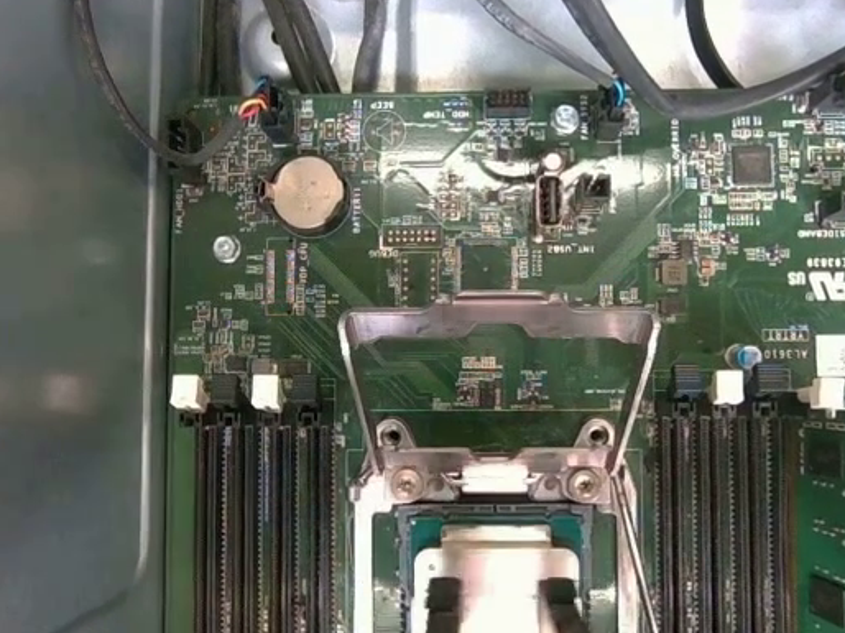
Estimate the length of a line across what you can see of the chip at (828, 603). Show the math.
Actual size ≈ 1.0 cm
Opposite edges: (828, 579), (828, 622)
Size in the image = 622 − 579 = 43 px
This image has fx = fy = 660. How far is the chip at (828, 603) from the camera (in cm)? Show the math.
Depth = focal length × actual size / size in the image = 660 × 1.0 / 43 = 15.3 cm
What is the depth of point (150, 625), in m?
0.173
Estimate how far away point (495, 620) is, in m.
0.153
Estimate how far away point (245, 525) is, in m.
0.175
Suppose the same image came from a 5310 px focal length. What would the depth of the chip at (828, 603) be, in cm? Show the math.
Depth = focal length × actual size / size in the image = 5310 × 1.0 / 43 = 123.5 cm
